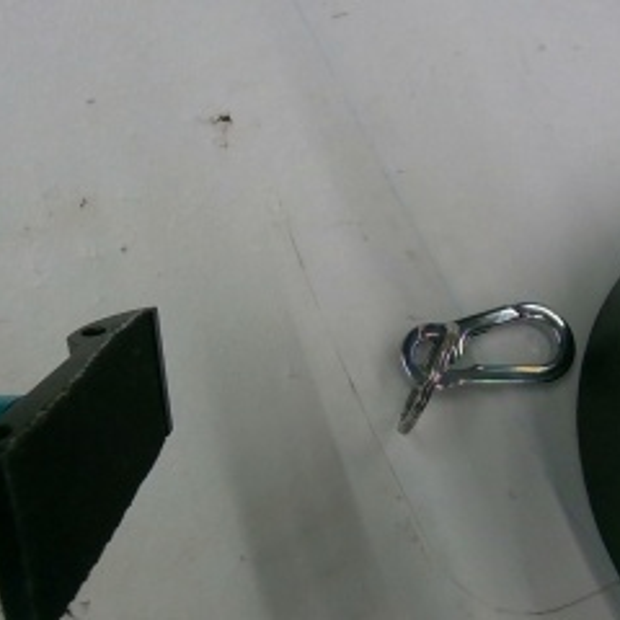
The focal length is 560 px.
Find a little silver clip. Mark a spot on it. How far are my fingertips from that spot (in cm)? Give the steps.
Where the fingertips would meet: pixel (397, 342), depth ≈ 11.2 cm
Little silver clip: pixel (448, 337), depth ≈ 15.1 cm
Forward = object depth − fingertip depth = 15.1 − 11.2 = 3.9 cm
Right of the fingertips ≈ 1.7 cm
Down from the fingertips ≈ 0.1 cm
Total distance = √(forward² + right² + down²) = √(3.9² + 1.7² + 0.1²) = 4.3 cm
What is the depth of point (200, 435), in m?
0.15
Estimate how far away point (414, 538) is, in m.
0.14
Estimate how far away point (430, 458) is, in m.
0.15
